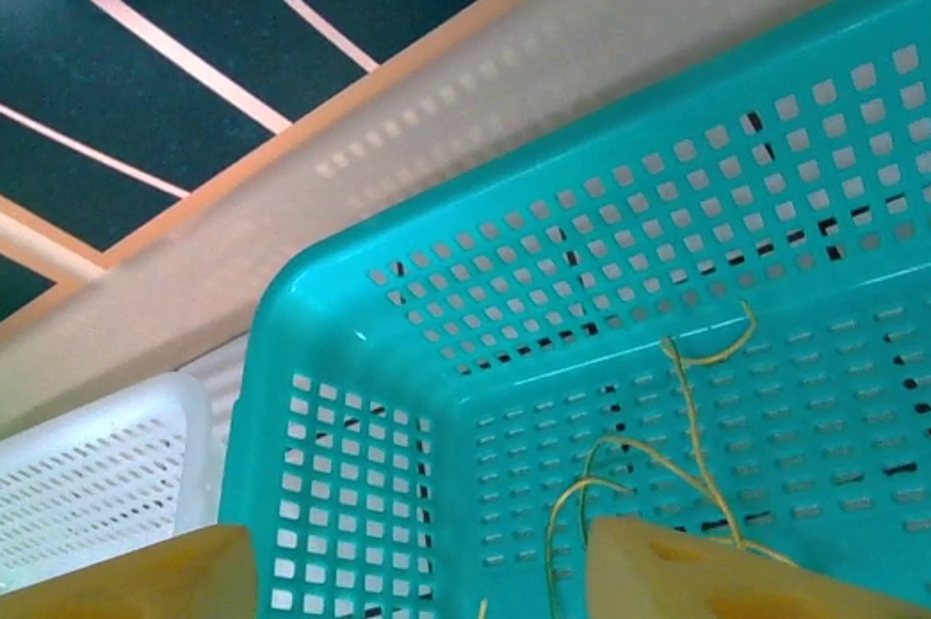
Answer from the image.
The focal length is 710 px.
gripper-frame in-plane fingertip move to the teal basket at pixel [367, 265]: left by 1.6 cm and down by 4.1 cm
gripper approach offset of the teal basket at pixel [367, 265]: 19.0 cm
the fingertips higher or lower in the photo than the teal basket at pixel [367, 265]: lower
